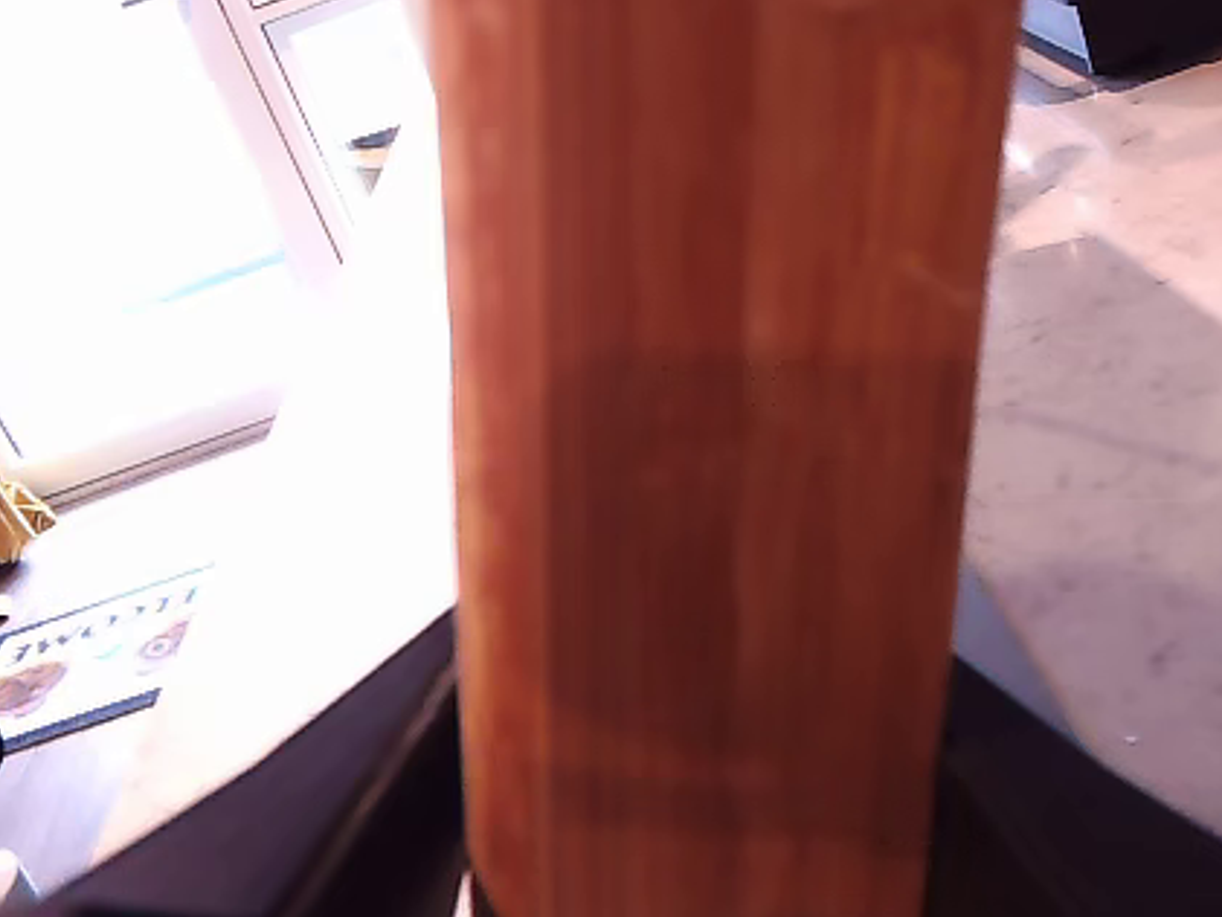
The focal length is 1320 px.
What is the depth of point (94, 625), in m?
2.310
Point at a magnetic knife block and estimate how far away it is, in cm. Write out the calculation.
Position in the image: (718, 335)
Opposite edges: (454, 359), (976, 359)
Span in pixels = 976 - 454 = 522 px
Real span ≈ 3.6 cm
Depth = focal length · real span / span in pixels = 1320 · 3.6 / 522 = 9.1 cm
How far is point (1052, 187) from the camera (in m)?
0.543
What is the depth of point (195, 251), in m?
2.830
